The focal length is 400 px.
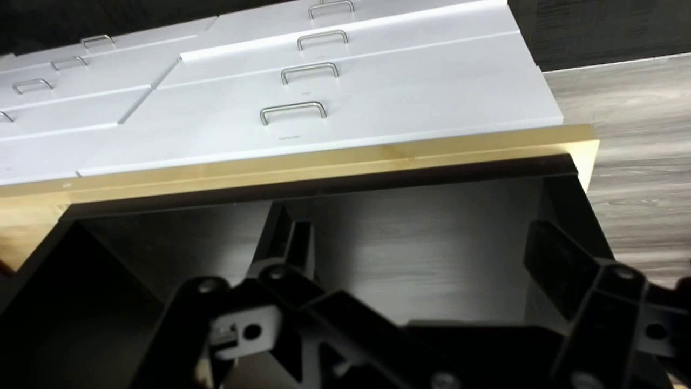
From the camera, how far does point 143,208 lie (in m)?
0.613

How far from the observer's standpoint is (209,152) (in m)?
0.638

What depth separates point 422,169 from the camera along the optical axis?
0.527 meters

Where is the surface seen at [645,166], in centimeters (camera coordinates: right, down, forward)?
(120.3, -11.7, 160.3)

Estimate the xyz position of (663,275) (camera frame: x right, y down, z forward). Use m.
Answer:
(1.595, 0.406, 2.008)

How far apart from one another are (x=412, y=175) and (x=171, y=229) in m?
0.389

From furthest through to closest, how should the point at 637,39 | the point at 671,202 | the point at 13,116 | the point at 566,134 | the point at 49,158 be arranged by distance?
the point at 671,202 → the point at 637,39 → the point at 13,116 → the point at 49,158 → the point at 566,134

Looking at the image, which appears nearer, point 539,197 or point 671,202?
point 539,197

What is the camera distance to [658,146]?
60.31 inches

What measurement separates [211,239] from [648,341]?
608mm

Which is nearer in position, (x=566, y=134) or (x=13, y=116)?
(x=566, y=134)

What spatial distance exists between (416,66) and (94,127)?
64.6 cm

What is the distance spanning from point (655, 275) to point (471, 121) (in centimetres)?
207.9

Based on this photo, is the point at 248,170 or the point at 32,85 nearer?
the point at 248,170

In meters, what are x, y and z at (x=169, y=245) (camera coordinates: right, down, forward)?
(-0.298, 0.082, 0.660)

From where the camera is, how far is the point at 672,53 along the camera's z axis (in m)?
1.253

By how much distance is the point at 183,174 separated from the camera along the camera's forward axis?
2.014 feet

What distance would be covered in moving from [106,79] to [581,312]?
1177 millimetres

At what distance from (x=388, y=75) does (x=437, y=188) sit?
0.285 metres

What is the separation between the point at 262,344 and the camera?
0.381 ft

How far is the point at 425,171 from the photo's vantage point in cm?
52.5

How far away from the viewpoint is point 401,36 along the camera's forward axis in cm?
81.9

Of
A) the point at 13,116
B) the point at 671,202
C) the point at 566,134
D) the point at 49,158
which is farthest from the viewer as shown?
the point at 671,202
